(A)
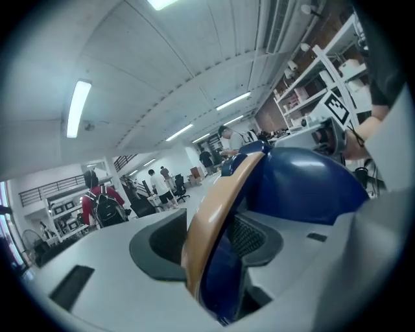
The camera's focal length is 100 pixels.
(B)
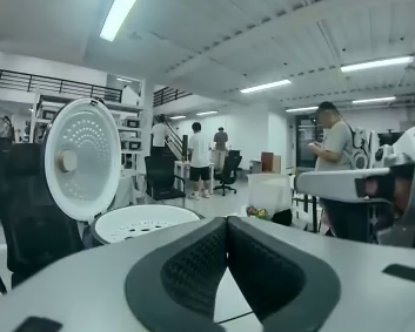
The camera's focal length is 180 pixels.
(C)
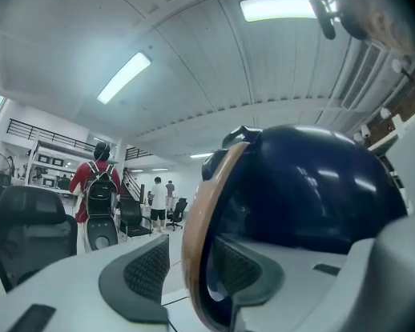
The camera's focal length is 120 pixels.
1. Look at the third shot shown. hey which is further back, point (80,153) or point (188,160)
point (188,160)
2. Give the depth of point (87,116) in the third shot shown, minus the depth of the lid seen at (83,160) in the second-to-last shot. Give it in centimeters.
164
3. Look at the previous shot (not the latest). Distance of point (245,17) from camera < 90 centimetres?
no
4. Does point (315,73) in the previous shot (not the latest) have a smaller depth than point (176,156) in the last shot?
yes
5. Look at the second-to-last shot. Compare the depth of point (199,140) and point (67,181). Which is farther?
point (199,140)
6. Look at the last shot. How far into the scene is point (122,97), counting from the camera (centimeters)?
179
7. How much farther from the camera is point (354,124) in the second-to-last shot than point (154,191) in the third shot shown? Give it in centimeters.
85
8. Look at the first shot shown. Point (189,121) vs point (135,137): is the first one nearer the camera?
no
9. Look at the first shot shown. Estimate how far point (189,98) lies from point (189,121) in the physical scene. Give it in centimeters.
145
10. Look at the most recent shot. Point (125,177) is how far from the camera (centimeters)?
547
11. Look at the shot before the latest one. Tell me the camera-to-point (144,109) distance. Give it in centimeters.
341
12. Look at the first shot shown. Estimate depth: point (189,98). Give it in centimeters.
235
